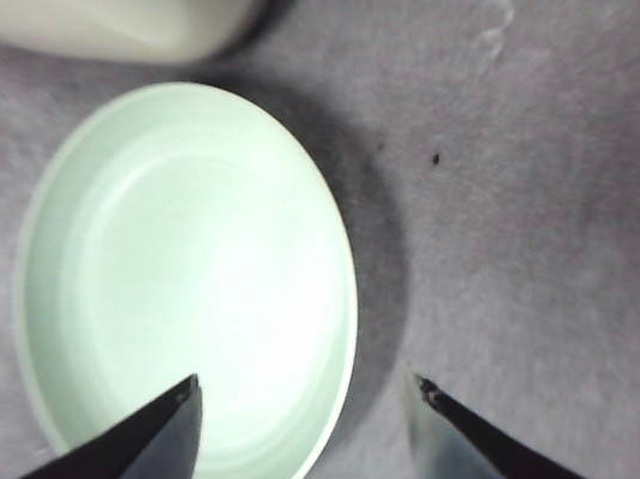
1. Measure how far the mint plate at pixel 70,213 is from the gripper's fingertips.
0.201 m in a straight line.
